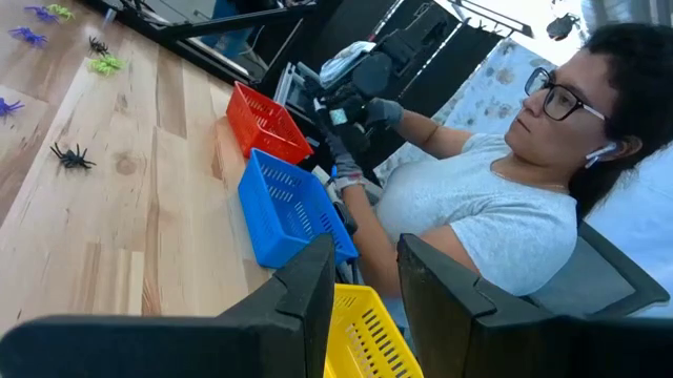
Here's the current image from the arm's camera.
Which word, right or left, makes 'the black spider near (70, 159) is not to the ___ of the gripper' true from the camera's view?
Answer:
right
Pulling the black spider toward the side edge of the photo it's closest to: right or left?
Answer:
left
